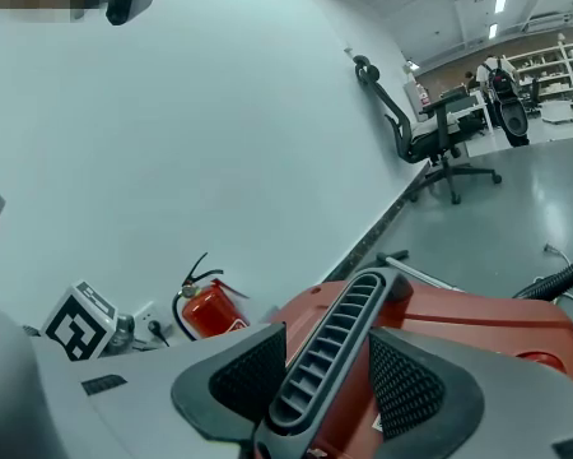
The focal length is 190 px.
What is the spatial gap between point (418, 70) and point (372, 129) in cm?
650.8

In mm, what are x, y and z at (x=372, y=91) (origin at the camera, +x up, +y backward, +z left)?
(1123, -1241, -642)

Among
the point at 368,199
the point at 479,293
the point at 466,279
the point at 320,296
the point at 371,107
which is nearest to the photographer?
the point at 320,296

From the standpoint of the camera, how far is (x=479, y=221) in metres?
0.664

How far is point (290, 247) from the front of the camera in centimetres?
76.1

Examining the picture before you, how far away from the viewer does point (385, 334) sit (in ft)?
0.277

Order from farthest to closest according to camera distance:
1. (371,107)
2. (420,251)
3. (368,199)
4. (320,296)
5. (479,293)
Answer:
1. (371,107)
2. (368,199)
3. (420,251)
4. (479,293)
5. (320,296)

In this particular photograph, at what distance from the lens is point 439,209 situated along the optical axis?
964 millimetres

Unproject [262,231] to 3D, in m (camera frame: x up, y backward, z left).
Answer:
(-0.007, -0.706, 0.086)

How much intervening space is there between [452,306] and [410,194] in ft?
4.989

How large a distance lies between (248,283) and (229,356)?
615 mm

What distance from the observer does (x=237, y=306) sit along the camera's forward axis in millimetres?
627

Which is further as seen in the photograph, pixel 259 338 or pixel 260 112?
pixel 260 112

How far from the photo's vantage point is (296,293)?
2.477ft

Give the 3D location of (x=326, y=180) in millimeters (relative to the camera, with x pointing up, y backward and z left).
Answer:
(237, -891, -188)

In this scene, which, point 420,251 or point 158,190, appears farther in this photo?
point 420,251

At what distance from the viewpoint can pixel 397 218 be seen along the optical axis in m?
1.170

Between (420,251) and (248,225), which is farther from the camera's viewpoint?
(420,251)

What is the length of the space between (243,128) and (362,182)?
2.322 feet

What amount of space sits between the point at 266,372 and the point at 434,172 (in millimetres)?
1634

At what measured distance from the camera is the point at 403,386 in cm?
6.1

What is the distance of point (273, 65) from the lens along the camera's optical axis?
0.773 metres

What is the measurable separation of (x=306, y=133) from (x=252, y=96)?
28.9 cm
